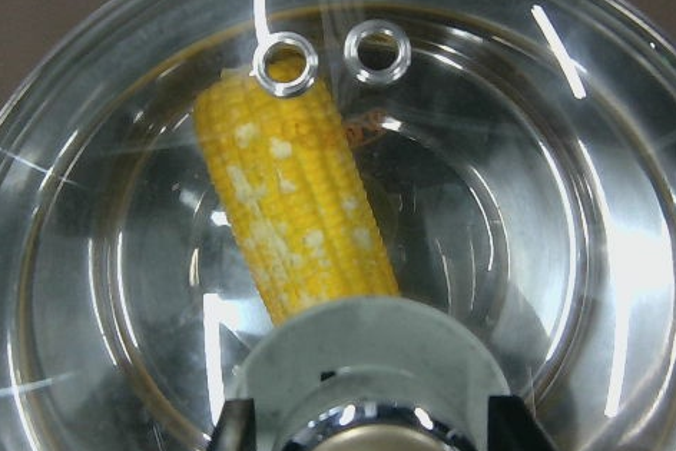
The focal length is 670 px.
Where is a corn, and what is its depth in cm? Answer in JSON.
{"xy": [281, 163], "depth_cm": 22.0}
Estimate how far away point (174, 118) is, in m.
0.223
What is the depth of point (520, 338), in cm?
27.6
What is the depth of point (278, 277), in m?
0.229
